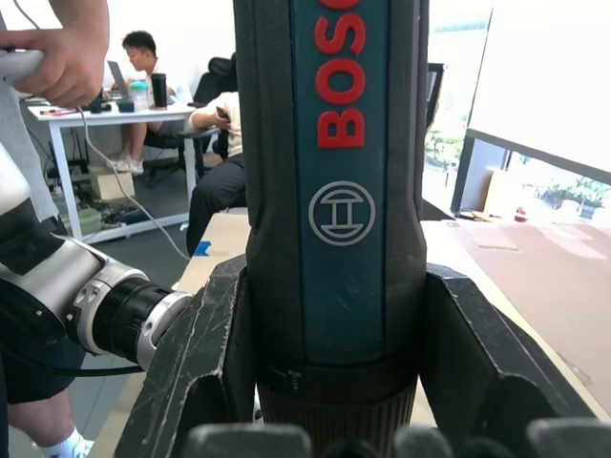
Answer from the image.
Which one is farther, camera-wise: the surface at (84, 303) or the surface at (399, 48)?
The surface at (84, 303), I'd say.
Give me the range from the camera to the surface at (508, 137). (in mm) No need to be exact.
It's about 1211 millimetres away.
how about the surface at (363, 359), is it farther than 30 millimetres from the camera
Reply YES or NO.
YES.
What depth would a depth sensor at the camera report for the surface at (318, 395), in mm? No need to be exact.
Approximately 77 millimetres.
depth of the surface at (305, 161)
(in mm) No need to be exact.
Estimated at 65 millimetres.
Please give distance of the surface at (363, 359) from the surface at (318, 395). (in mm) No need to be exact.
I get 12 millimetres.
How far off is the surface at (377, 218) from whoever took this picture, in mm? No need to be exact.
Its depth is about 67 millimetres.
